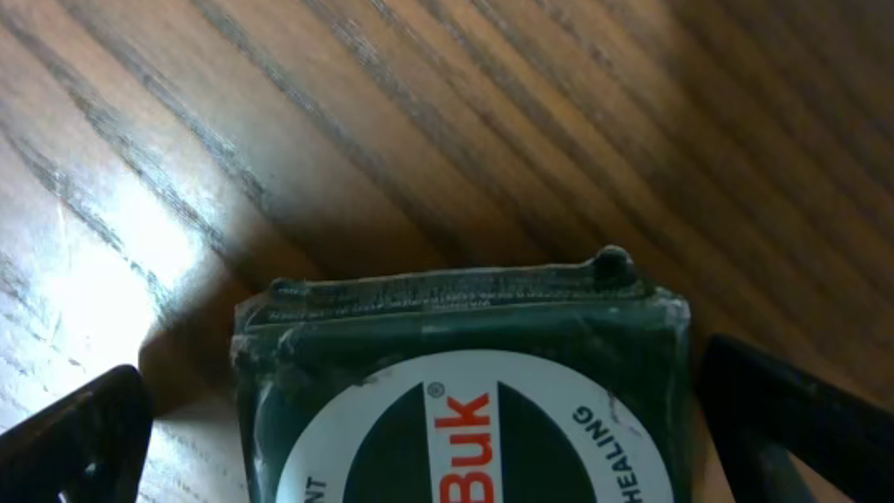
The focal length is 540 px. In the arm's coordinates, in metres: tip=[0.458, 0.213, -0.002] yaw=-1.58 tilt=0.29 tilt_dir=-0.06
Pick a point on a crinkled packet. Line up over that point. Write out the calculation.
Crinkled packet: pixel (481, 385)
Where the gripper would land: (406, 399)
Error right in the image ≈ 0.011 m
Error up in the image ≈ 0.013 m
Image right, in the arm's axes = (cos(yaw), sin(yaw)) = (cos(-1.58), sin(-1.58)) = (-0.009, -1.000)
Image up, in the arm's axes = (-sin(yaw), cos(yaw)) = (1.000, -0.009)
Move = error right × image right + error up × image up = 0.011 × (-0.009, -1.000) + 0.013 × (1.000, -0.009) = (0.013, -0.011) m
Target = tip + move = (0.458, 0.213) + (0.013, -0.011) = (0.471, 0.202) m
Length of the move = √(0.013² + (-0.011)²) = 0.017 m
Lined up to begin with (within 0.02 m)? 0.017 < 0.02, so yes
